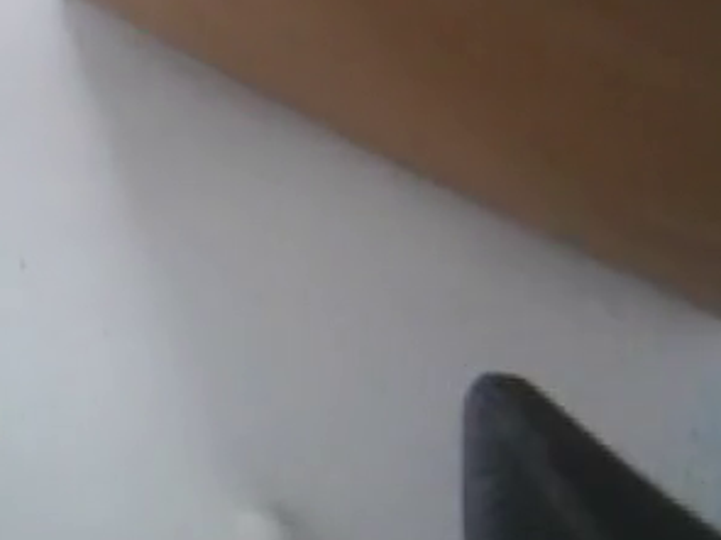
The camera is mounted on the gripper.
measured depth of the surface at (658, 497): 3.9 inches
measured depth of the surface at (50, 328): 10.7 inches
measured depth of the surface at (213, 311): 11.3 inches
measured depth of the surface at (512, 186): 10.7 inches
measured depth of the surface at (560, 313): 12.8 inches
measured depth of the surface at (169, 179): 11.2 inches
